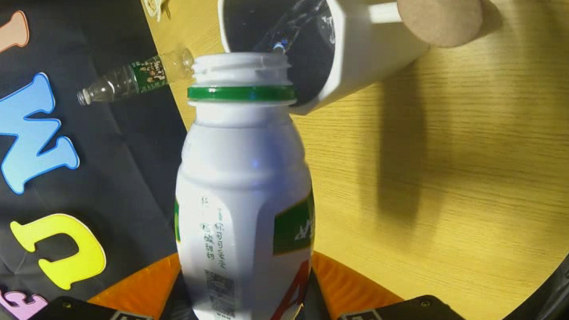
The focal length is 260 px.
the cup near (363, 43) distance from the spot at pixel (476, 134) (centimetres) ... 12.0
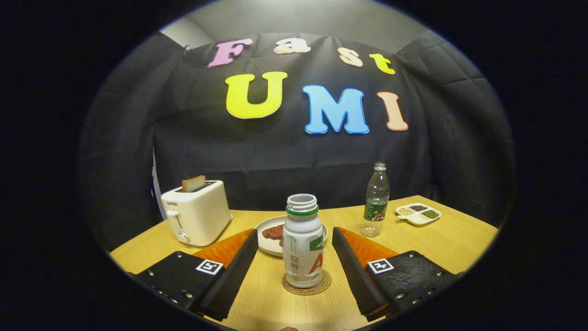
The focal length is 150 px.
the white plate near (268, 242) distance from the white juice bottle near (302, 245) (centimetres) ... 23.1
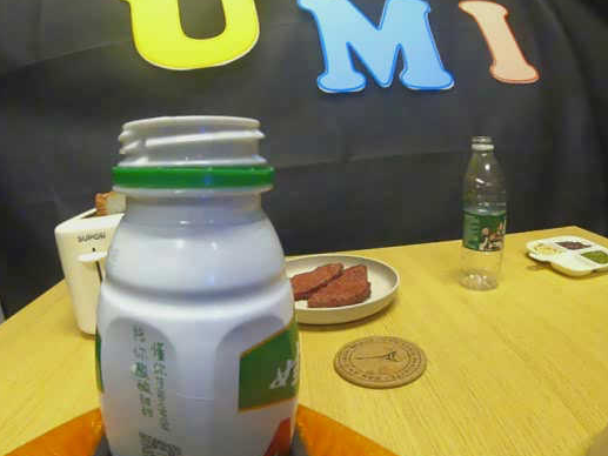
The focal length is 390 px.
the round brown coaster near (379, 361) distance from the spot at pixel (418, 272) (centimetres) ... 26.6
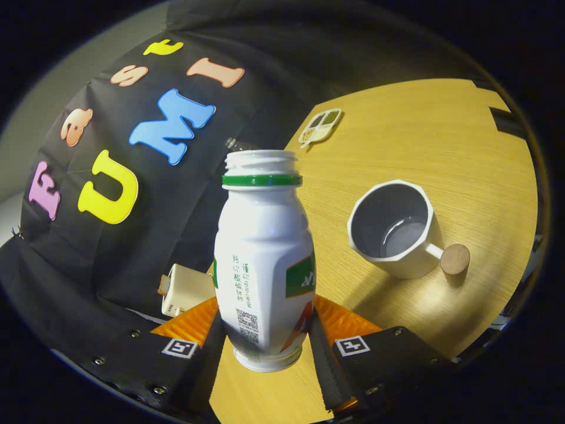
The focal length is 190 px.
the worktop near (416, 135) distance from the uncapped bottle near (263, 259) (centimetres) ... 34.0
